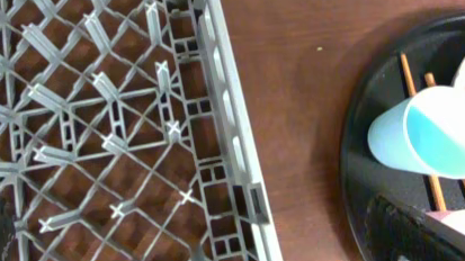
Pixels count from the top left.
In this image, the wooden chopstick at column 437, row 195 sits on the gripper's right.
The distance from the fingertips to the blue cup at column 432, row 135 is 33.5 centimeters.
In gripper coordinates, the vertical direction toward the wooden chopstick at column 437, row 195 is down.
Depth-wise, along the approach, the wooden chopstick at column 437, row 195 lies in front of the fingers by 20.9 centimeters.
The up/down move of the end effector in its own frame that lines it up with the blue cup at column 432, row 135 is 12.0 centimeters down.
